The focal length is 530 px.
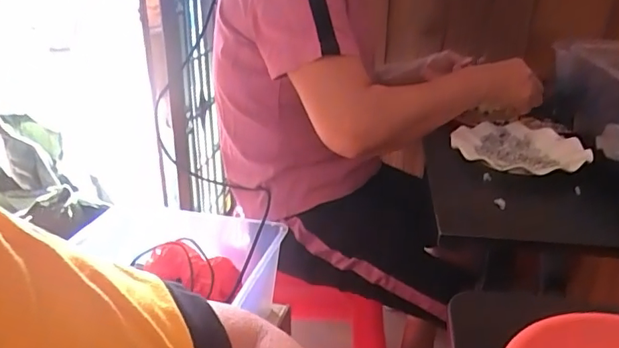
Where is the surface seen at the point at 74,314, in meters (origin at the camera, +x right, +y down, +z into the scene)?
(-0.093, 0.056, 0.211)

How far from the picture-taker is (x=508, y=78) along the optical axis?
0.786 metres

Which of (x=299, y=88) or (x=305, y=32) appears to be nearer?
(x=305, y=32)

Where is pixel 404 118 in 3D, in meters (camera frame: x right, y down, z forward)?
(0.128, -0.074, 0.713)

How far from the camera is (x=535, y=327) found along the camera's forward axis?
1.307 ft

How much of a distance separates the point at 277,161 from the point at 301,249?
0.509 feet

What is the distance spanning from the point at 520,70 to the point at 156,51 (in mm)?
838

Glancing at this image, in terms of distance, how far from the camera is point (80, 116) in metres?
1.619

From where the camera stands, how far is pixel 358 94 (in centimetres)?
69.4

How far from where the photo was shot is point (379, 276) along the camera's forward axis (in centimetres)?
90.0

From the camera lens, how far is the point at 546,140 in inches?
31.66

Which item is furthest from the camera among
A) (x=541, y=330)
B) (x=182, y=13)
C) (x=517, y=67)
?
(x=182, y=13)

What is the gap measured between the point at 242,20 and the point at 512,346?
1.801 ft

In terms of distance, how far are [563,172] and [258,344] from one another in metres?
0.550

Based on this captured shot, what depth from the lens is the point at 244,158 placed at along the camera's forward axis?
0.895 m

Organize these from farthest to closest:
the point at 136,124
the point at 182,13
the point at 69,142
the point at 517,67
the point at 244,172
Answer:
the point at 69,142 > the point at 136,124 > the point at 182,13 > the point at 244,172 > the point at 517,67

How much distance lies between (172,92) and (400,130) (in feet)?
2.617

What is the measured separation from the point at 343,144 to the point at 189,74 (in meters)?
0.782

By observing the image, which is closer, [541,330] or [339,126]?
[541,330]

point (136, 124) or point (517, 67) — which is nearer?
point (517, 67)

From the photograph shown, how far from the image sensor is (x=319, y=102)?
0.736 m

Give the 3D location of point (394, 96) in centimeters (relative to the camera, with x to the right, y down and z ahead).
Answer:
(11.1, -10.1, 69.1)

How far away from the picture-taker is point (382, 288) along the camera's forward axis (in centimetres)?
91.2
